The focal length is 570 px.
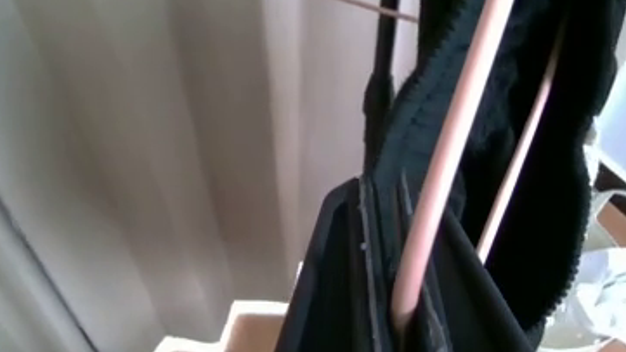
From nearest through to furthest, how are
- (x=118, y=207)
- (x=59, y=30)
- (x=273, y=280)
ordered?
(x=59, y=30) → (x=118, y=207) → (x=273, y=280)

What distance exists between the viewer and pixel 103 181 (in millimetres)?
890

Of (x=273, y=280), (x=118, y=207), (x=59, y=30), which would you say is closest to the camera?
(x=59, y=30)

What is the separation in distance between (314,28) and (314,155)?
0.256 meters

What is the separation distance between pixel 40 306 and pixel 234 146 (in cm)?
43.7

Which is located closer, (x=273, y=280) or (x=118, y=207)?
(x=118, y=207)

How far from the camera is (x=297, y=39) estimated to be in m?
0.850

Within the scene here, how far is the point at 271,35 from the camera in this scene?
2.727ft

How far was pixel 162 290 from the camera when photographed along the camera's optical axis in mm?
1105

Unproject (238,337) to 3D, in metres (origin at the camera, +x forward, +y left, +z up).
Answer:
(1.341, 0.179, -0.389)

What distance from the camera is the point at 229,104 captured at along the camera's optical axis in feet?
2.929

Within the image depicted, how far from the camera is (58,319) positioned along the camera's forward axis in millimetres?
1015

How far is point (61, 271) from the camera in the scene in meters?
0.965

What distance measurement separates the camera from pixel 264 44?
2.748ft

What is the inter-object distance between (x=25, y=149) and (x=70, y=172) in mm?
73

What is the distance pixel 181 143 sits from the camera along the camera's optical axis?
90.4 cm

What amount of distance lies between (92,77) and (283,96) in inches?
11.15

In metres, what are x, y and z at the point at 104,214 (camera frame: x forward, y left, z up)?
(0.930, 0.337, -0.063)

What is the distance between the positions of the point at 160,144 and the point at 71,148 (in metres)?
0.125

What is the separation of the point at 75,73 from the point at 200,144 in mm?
220

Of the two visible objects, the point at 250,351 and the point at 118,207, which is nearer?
the point at 118,207

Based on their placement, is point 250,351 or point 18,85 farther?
point 250,351

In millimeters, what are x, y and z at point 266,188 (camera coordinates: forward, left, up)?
(1040, 85, -23)
